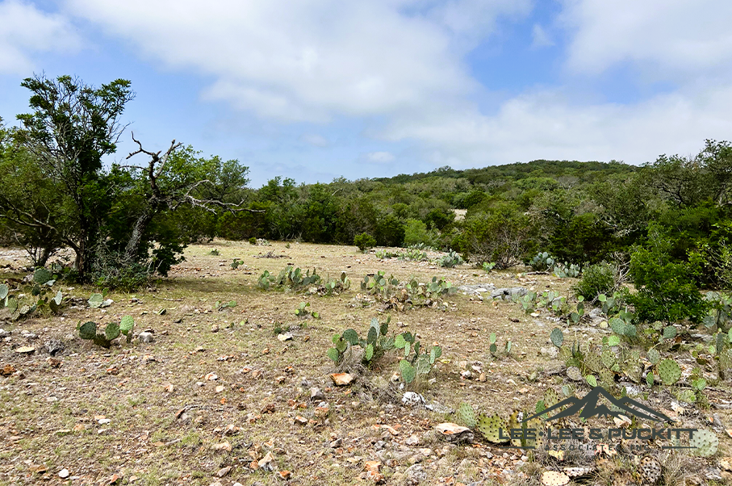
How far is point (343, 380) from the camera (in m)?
4.250
